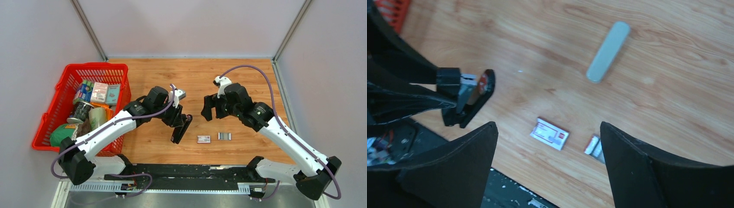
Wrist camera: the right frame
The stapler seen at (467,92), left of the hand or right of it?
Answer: Hmm, left.
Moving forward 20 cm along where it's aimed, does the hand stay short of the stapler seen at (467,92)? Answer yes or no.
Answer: no
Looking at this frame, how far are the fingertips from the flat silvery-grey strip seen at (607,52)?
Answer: The fingertips are 0.21 m from the flat silvery-grey strip seen at (607,52).
